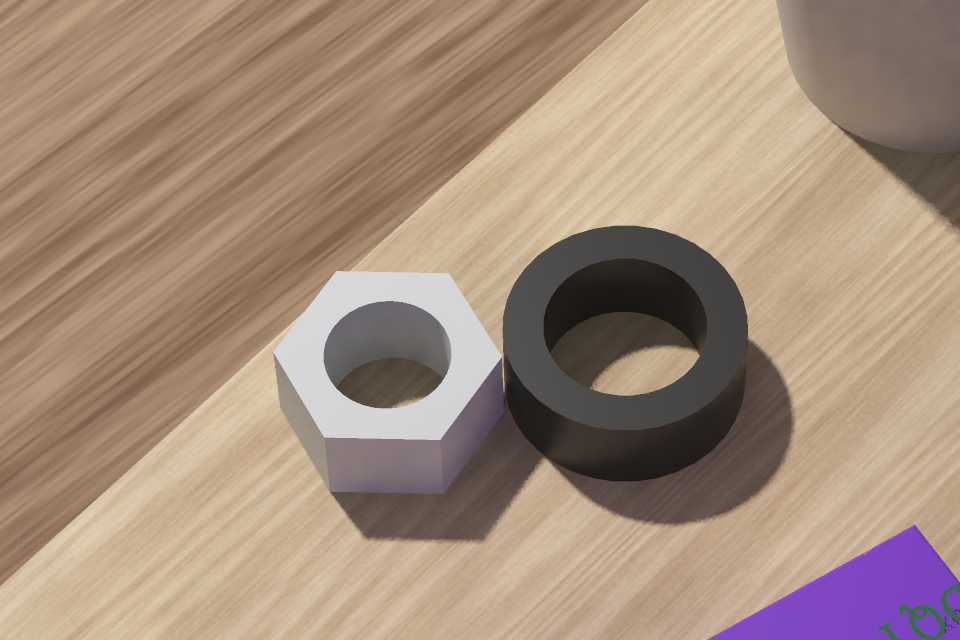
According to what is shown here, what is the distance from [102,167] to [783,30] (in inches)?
5.65

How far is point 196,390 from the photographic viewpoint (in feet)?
2.573

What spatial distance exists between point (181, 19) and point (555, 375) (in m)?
0.131

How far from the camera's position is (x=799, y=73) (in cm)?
81.6

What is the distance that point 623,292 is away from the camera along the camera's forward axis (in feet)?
2.578

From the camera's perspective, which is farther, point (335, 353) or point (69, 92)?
point (69, 92)

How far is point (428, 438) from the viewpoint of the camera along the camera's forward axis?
75.2 centimetres

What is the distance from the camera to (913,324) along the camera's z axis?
0.788m

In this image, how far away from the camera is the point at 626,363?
785 millimetres

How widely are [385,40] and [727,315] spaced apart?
0.110 m

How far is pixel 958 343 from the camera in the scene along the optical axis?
2.577 feet

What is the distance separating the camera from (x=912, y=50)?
0.773 meters

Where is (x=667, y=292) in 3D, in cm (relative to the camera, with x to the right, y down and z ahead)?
(3.7, -0.5, 78.1)

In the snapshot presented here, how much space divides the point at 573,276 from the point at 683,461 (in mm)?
42

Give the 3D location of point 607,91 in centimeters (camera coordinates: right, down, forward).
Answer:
(2.7, -4.8, 82.2)

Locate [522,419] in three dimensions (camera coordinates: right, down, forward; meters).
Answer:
(0.008, 0.019, 0.772)

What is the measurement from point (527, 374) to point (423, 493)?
0.104 ft

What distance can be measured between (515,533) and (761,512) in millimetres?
48

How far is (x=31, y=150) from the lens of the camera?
2.683ft

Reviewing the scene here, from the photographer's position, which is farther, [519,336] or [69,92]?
[69,92]
